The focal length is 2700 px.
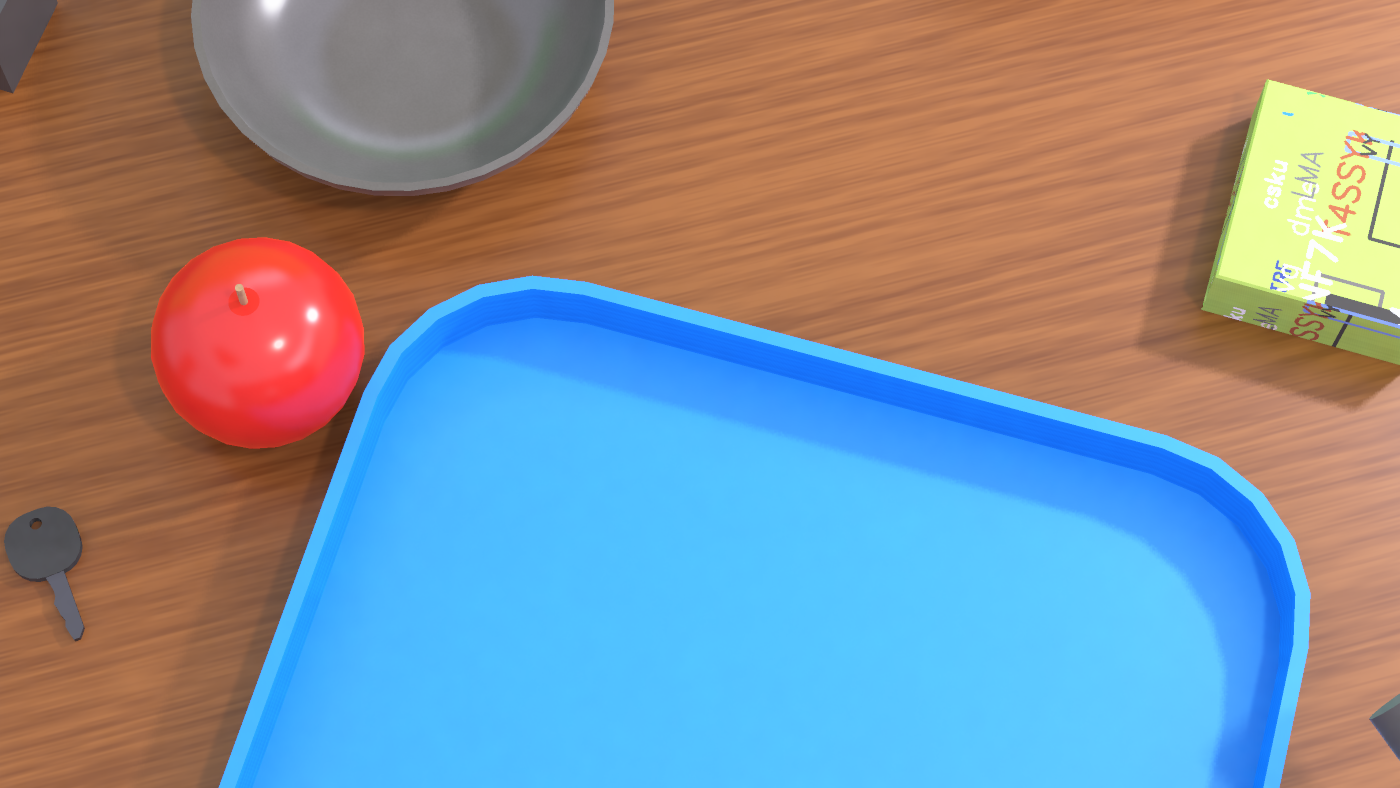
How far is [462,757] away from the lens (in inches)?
33.08

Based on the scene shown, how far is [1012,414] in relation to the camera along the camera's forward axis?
86.8 cm

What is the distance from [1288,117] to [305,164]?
32.9 centimetres

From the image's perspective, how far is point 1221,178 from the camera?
0.93m

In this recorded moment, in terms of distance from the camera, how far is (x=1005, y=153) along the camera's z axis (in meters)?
0.93

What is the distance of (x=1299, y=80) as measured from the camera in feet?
3.09

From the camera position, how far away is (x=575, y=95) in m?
0.89

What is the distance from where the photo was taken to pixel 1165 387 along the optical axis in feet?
2.94

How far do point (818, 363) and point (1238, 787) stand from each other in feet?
0.62

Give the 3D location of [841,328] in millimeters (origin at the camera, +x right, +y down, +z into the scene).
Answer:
(47, -22, 902)

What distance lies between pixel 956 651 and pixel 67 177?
34.2 cm

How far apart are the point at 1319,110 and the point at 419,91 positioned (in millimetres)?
306

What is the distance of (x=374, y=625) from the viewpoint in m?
0.86

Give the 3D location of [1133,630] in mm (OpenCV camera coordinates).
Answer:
(138, 75, 858)

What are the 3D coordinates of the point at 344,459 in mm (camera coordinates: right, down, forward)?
(-112, 21, 855)

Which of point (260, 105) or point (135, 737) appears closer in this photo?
point (135, 737)

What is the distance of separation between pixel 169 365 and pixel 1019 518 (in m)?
0.28

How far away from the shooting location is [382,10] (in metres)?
0.94

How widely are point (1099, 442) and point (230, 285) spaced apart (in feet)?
0.92
